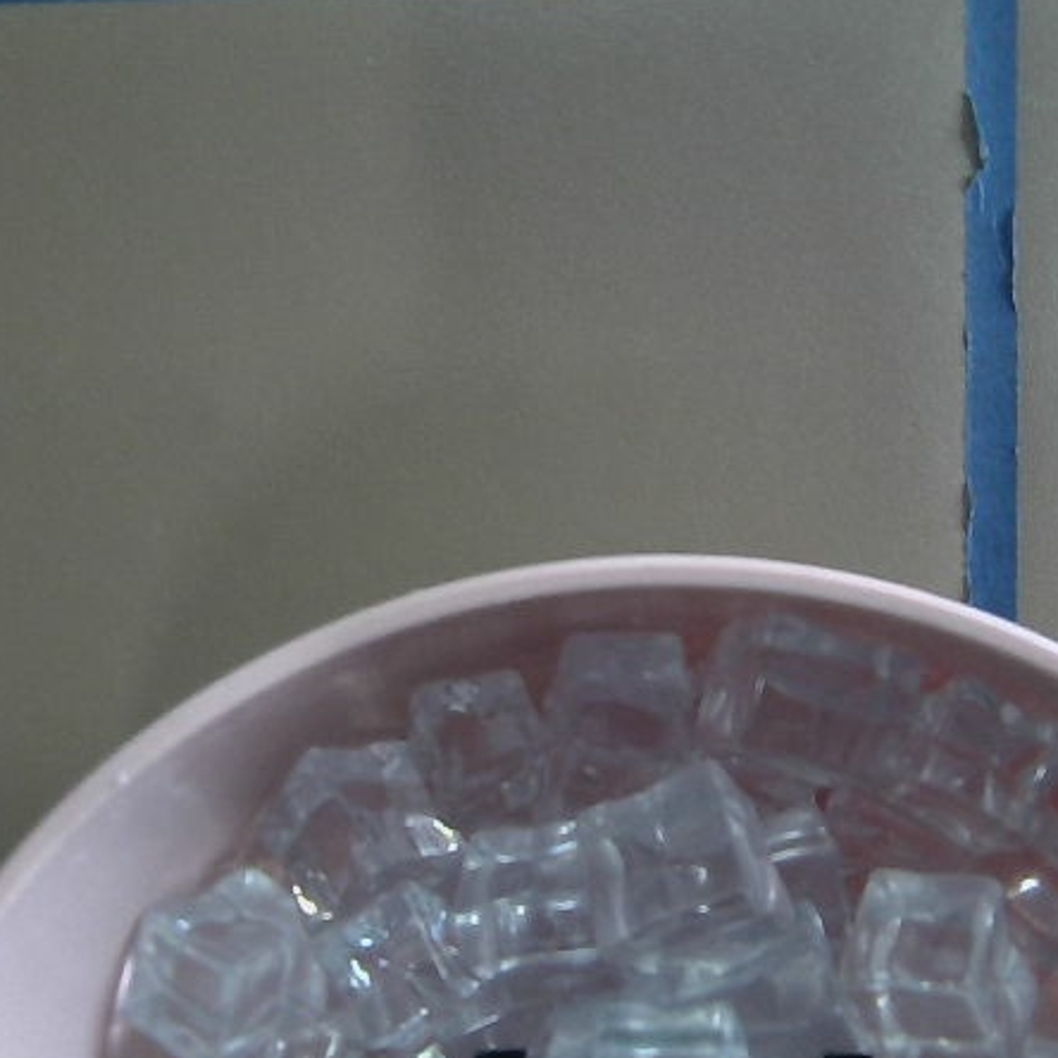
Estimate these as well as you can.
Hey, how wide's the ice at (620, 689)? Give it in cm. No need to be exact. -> roughly 2 cm
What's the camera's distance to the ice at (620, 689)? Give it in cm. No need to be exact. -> roughly 18 cm
